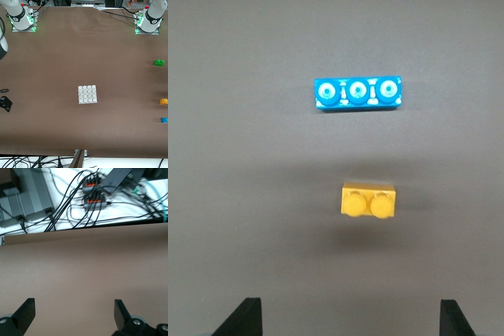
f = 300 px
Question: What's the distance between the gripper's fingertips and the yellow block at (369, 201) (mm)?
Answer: 191

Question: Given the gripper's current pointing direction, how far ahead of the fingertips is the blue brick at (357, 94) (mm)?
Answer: 159

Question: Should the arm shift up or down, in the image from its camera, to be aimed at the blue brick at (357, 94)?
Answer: up

